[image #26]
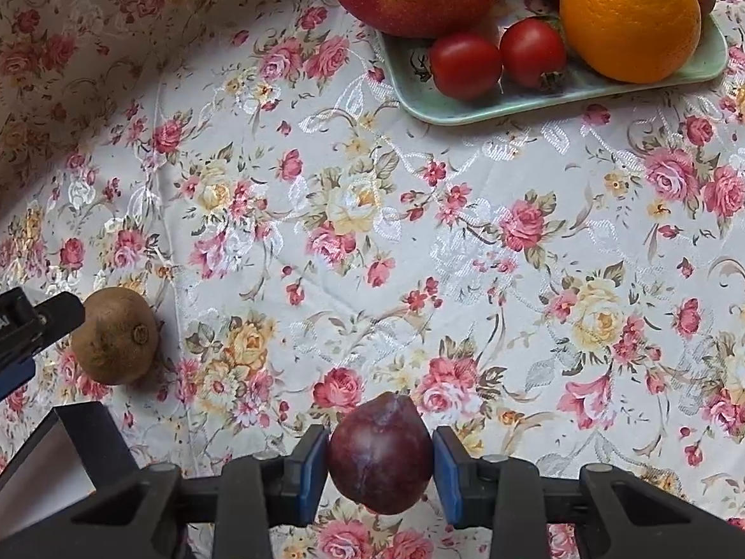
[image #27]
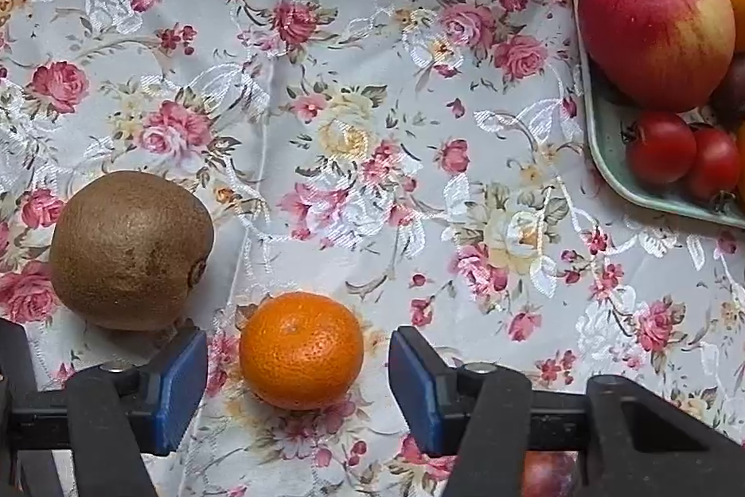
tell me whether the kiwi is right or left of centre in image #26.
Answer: left
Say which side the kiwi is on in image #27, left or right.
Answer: left
